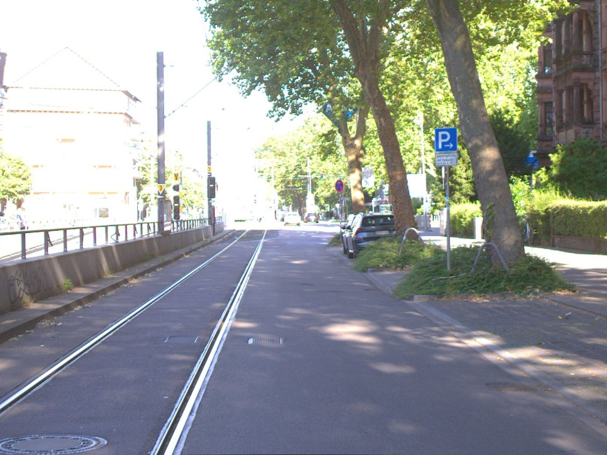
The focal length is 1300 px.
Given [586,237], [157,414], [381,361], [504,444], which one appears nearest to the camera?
[504,444]

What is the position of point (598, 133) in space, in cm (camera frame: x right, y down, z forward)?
(1427, -451, 6304)

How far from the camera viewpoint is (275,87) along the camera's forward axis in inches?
2562

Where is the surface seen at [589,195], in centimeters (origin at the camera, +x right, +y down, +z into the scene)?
(1015, -113, 4635)

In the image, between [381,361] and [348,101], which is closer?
[381,361]

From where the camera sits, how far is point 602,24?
212 ft

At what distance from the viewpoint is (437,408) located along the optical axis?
1011 cm

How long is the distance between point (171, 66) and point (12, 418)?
36.2 m

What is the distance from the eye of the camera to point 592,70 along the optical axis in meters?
63.0

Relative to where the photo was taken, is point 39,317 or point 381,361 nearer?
point 381,361

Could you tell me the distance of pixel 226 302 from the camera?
21645 millimetres

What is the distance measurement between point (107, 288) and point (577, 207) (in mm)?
23753

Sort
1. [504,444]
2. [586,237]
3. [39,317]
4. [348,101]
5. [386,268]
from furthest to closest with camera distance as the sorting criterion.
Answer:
[348,101] > [586,237] > [386,268] > [39,317] > [504,444]

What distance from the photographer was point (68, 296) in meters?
21.1

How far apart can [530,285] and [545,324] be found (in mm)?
5086

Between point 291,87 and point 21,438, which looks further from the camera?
point 291,87

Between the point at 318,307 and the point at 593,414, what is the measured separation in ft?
35.7

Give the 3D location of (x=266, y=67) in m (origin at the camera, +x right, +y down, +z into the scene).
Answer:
(-1.65, -7.03, 57.57)

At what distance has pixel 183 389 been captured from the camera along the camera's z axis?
36.5ft

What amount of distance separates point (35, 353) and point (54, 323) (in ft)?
11.7

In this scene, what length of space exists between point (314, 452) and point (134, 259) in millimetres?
23917

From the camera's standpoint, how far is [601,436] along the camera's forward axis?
9048 millimetres

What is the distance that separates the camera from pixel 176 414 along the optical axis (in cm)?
975
